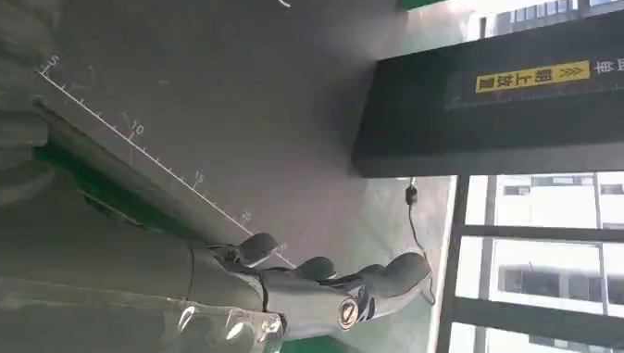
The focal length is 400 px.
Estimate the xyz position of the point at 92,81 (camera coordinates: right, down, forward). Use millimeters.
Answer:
(-103, -45, 189)

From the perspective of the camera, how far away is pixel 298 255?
317 mm

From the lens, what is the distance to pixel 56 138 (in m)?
0.180

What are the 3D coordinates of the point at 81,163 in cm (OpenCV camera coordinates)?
(-10.9, -0.6, 19.1)

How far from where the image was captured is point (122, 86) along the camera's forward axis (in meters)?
0.200

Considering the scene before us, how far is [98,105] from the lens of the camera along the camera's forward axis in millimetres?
191

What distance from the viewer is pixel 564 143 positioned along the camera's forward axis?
0.284 meters

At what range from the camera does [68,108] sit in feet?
0.593

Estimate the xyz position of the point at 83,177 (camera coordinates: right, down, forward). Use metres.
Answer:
(-0.111, 0.000, 0.197)

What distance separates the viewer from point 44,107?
17.3 cm

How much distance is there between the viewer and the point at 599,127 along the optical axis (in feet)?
0.904

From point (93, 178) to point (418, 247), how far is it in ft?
1.395

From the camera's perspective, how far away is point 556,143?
0.939 ft
